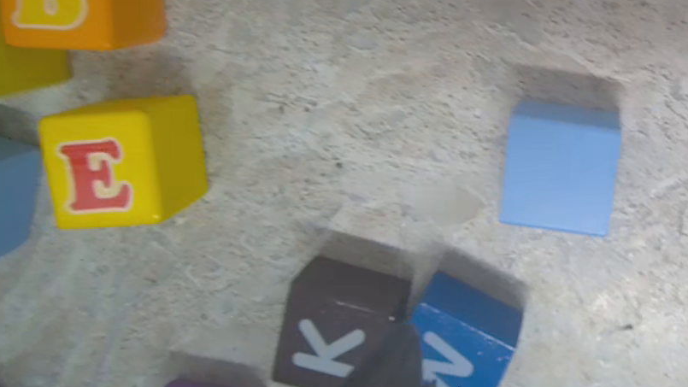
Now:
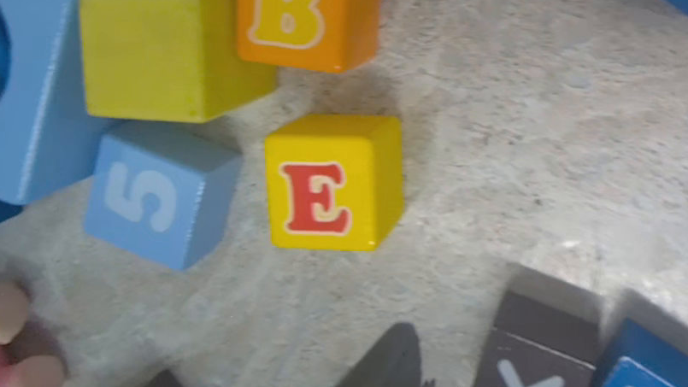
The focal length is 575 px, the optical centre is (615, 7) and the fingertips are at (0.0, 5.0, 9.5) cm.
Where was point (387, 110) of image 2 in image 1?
[182, 89]
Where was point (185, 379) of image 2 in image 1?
[5, 384]
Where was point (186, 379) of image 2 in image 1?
[7, 384]
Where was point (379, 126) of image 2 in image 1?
[165, 101]
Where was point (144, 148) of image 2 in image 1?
out of view
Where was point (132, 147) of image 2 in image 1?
out of view
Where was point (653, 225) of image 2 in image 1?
[452, 177]
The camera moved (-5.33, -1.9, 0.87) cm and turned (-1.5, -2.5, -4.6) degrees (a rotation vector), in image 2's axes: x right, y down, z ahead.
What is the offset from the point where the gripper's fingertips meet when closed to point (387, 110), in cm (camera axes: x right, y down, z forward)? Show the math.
Same point in image 1: (182, 89)
Lens distortion: small
Corrected for the turn = (182, 89) rotated by (1.5, 2.5, 4.6) degrees = (217, 39)
Parallax in x = 217 - 387 = -170 px
Pixels from centre = 217 - 615 = -398 px
Depth = (focal length * move right - pixels from centre * move ahead) / parallax = (575 * (-5.33) - (-398) * 0.87) / (-170) = (-3064.75 - (-346.26)) / (-170) = -2718.49 / (-170) = 16.0 cm
Right of the camera: about -6.3 cm
Down from the camera: about 2.6 cm
Offset = (right, down, depth) - fingertips = (-6.3, 2.6, 16.0) - (0.0, 5.0, 9.5) = (-6.3, -2.4, 6.5) cm
Is that point where the fingertips would close? no
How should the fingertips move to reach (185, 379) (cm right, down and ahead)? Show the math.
Same point in image 1: (5, 384)
Lens distortion: small
Corrected for the turn = (5, 384) rotated by (1.5, 2.5, 4.6) degrees = (39, 301)
Parallax in x = 39 - 185 = -146 px
Pixels from centre = 39 - 615 = -576 px
Depth = (focal length * move right - pixels from centre * move ahead) / parallax = (575 * (-5.33) - (-576) * 0.87) / (-146) = (-3064.75 - (-501.12)) / (-146) = -2563.63 / (-146) = 17.6 cm
Right of the camera: about -13.2 cm
Down from the camera: about 10.7 cm
Offset = (right, down, depth) - fingertips = (-13.2, 10.7, 17.6) - (0.0, 5.0, 9.5) = (-13.2, 5.7, 8.1) cm
Is that point where the fingertips would close? no
